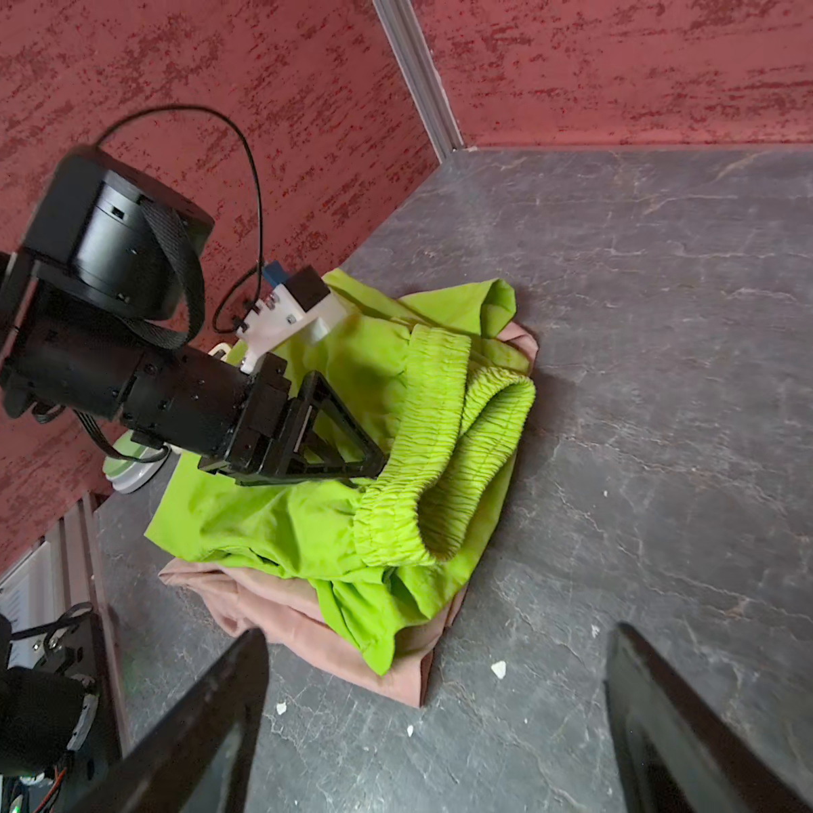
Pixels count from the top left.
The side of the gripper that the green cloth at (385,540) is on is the left.
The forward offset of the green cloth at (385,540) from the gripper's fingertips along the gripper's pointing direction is 14.5 cm.
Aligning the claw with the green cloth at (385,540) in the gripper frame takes 2.4 cm to the left and 10.7 cm down.
